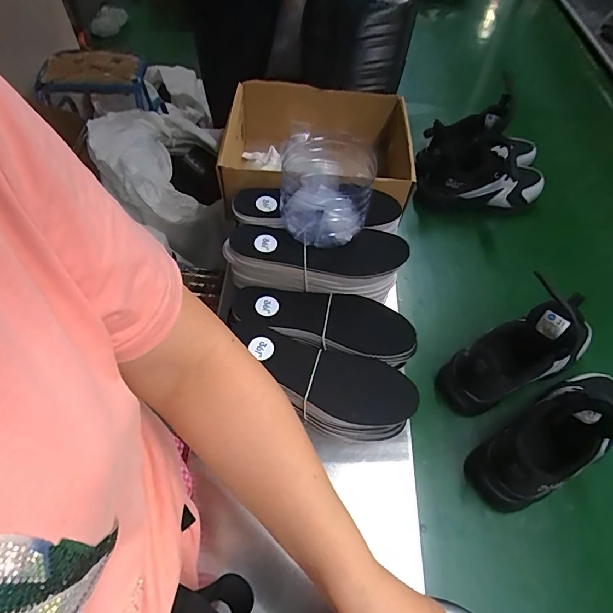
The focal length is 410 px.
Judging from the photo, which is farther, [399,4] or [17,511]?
[399,4]

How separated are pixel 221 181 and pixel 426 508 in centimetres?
47.0

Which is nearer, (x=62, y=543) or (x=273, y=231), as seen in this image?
(x=62, y=543)

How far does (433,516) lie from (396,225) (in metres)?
0.342

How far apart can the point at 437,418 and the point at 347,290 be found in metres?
0.190

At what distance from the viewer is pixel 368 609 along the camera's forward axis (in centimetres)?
24.5

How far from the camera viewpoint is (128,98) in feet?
3.950

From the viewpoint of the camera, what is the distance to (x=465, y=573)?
0.414m

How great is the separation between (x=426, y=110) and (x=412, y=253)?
0.403m

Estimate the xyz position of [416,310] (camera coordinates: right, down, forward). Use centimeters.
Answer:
(15.5, 0.6, 57.7)

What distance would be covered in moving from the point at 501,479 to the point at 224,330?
336mm

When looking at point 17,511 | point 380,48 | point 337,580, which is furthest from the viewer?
point 380,48

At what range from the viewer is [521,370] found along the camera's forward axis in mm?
463

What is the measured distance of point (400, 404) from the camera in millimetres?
409

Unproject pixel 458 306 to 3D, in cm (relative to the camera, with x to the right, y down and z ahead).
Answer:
(21.0, 0.0, 56.5)

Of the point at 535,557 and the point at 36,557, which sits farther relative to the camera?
the point at 535,557

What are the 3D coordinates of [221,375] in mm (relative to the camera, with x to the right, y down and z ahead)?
(-56, 45, 271)

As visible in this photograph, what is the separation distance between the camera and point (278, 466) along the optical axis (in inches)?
10.44

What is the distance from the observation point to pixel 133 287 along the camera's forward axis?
0.217 metres

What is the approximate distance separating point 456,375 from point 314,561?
303 mm

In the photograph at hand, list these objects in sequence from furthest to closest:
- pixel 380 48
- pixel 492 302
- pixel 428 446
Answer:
pixel 380 48 → pixel 492 302 → pixel 428 446

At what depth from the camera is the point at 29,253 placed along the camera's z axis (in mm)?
171

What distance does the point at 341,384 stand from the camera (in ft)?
1.402
